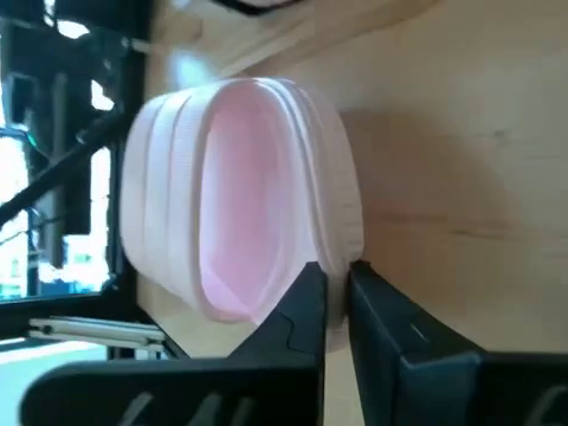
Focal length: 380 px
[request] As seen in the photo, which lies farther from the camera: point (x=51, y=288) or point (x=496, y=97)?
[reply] point (x=51, y=288)
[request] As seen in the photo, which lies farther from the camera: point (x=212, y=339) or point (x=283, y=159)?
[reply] point (x=212, y=339)
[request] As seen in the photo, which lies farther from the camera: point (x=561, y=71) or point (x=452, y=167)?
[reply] point (x=452, y=167)
